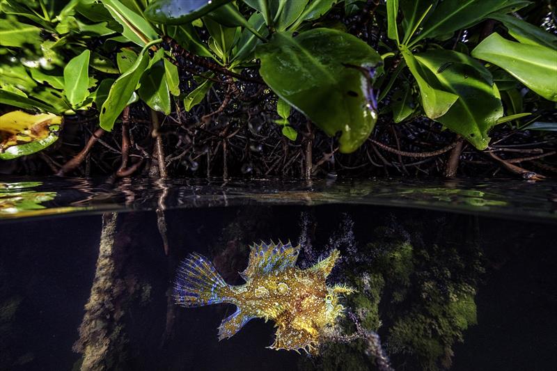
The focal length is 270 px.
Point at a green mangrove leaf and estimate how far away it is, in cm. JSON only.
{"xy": [322, 80], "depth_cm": 19.9}
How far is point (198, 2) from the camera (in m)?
0.212
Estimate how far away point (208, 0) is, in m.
0.209
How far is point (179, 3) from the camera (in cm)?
21.4
